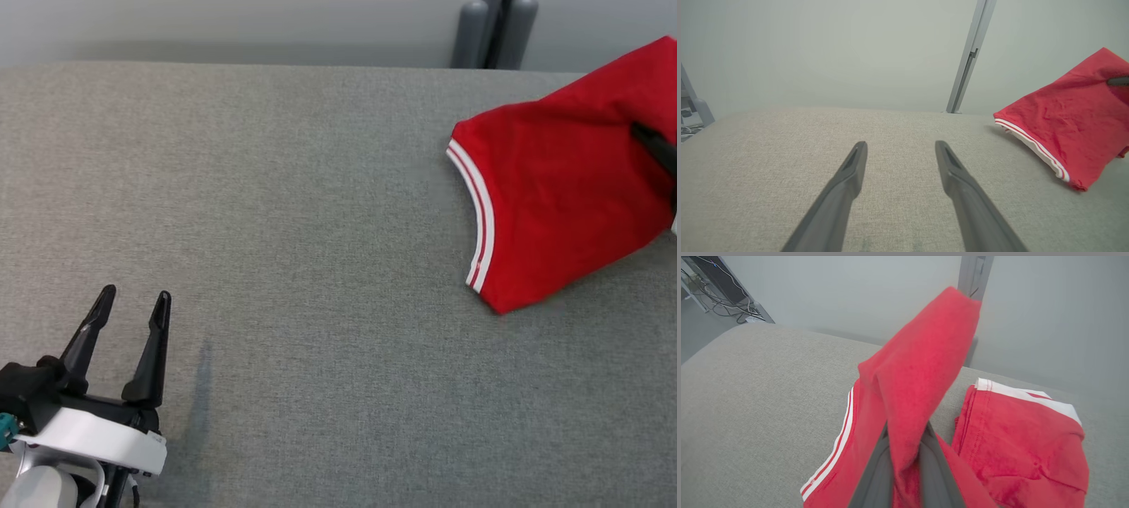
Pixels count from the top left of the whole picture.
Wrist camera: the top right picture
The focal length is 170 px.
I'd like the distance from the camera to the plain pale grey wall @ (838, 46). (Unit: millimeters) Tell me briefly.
Around 554 mm.
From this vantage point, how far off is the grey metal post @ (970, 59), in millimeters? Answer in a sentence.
The grey metal post @ (970, 59) sits about 667 mm away.
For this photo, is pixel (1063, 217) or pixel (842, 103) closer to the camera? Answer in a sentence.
Pixel (1063, 217) is closest.
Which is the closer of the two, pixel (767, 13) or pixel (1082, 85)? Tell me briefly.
pixel (1082, 85)
